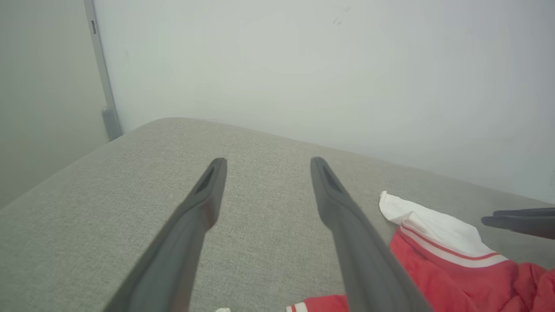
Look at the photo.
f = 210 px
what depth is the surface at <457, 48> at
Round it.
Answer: Approx. 49 cm
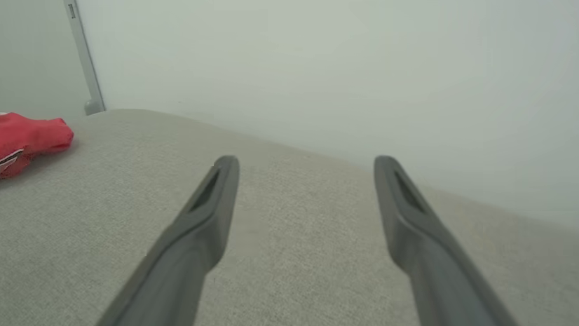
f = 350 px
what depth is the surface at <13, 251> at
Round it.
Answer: Approx. 34 cm
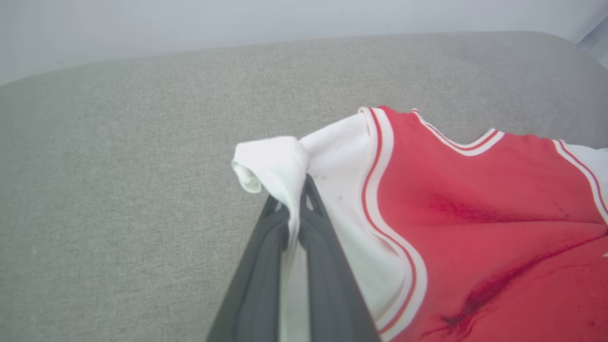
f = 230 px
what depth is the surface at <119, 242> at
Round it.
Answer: Approx. 19 cm
